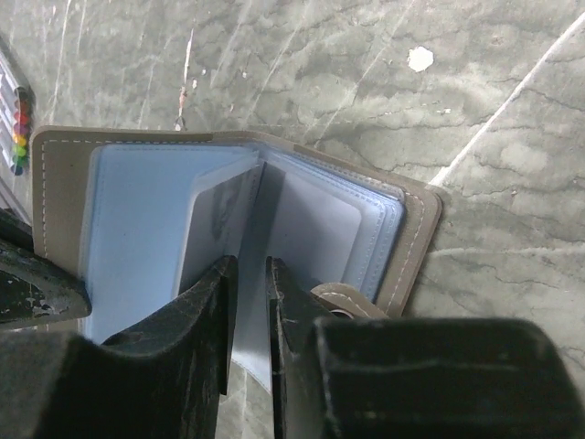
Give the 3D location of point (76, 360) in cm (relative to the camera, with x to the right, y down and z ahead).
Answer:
(-1.9, 1.2, 3.3)

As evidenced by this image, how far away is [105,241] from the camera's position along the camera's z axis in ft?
0.398

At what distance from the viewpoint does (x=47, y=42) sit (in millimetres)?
314

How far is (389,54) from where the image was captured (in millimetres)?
123

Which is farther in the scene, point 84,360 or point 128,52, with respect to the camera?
point 128,52

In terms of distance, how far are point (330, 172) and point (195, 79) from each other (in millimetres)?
92

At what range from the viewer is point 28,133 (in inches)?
14.87

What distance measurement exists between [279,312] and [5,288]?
93 millimetres

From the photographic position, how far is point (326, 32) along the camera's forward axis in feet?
0.447

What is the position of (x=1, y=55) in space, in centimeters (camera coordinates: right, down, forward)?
(-29.6, -16.7, 38.0)

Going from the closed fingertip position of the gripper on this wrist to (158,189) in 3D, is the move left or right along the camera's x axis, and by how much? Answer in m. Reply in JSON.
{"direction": "left", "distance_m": 0.025}

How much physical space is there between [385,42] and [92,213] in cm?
10.4

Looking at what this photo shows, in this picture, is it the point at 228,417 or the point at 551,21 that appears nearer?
the point at 551,21

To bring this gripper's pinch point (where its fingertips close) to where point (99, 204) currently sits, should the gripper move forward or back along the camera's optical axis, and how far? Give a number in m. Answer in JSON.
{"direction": "back", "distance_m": 0.034}

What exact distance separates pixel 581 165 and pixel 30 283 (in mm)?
156

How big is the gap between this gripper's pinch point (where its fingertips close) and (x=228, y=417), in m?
0.102

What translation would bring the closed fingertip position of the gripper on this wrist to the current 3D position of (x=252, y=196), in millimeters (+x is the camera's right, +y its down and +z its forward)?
(0, -27, 6)

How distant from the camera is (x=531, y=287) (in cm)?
10.6

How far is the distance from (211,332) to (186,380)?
0.102ft

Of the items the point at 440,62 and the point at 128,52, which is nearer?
the point at 440,62

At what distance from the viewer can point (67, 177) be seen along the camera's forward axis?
0.360ft

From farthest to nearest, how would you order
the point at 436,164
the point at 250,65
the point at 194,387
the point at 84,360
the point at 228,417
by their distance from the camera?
the point at 228,417, the point at 250,65, the point at 436,164, the point at 194,387, the point at 84,360

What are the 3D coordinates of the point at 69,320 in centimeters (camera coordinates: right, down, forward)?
(-8.1, 3.7, 13.8)

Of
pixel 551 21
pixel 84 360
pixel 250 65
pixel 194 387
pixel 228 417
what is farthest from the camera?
pixel 228 417

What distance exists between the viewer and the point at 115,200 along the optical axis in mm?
116

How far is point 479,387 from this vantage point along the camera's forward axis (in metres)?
0.032

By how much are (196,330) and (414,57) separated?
97 millimetres
